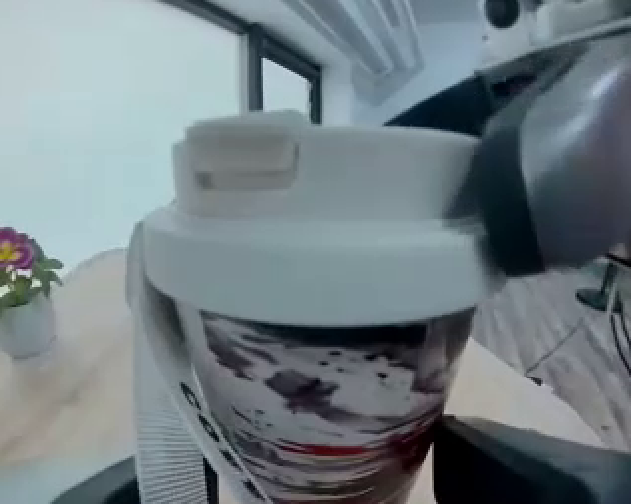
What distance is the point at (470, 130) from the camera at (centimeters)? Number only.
12.6
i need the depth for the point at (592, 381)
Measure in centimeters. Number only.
131.1
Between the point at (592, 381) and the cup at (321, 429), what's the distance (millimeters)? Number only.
2210
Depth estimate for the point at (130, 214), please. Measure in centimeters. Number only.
109.5
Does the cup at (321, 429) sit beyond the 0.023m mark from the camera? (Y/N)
Y.
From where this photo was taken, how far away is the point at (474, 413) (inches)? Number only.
8.3
